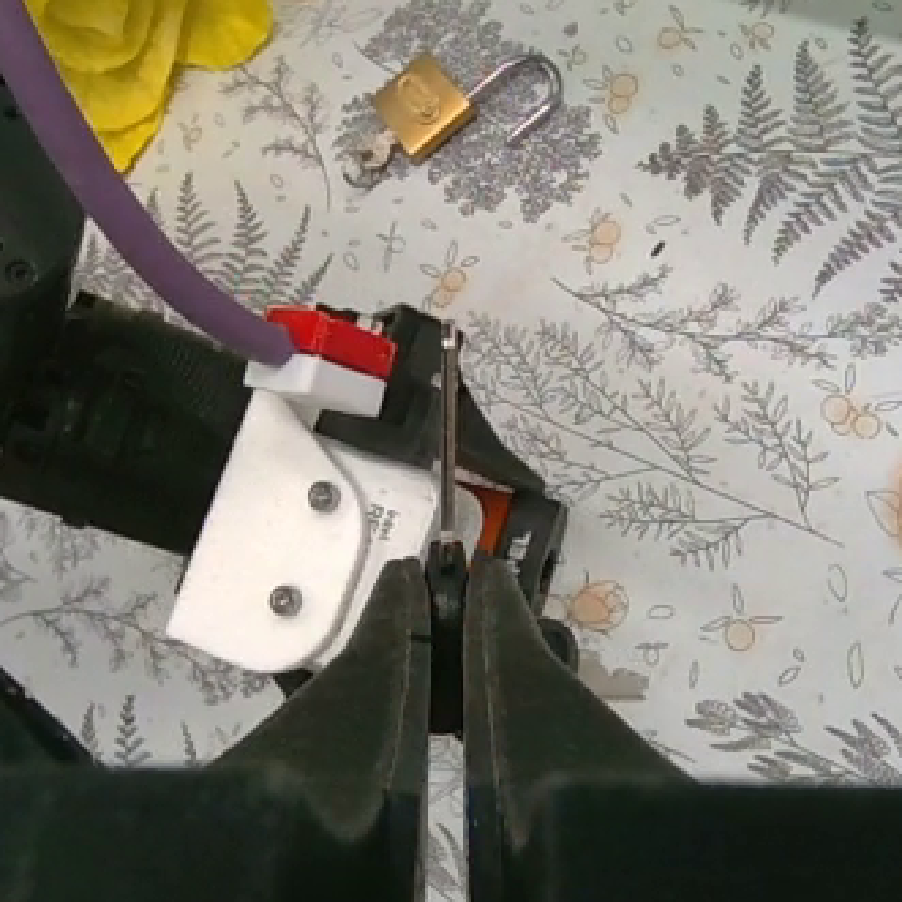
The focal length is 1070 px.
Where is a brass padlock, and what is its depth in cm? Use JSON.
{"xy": [423, 110], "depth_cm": 42.2}
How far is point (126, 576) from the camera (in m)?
0.435
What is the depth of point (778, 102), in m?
0.371
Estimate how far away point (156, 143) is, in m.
0.496
